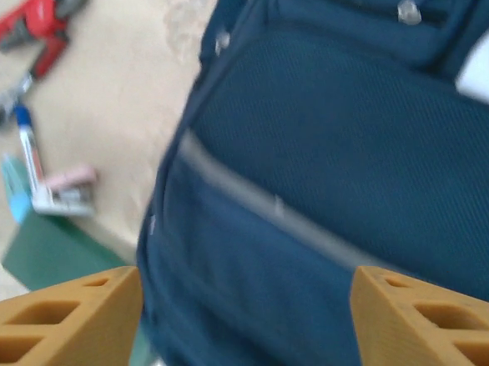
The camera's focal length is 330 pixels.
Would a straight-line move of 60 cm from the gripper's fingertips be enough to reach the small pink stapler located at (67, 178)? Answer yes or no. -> Yes.
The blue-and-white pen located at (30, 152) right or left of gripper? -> Left.
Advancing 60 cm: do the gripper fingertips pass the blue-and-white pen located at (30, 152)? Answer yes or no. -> Yes.
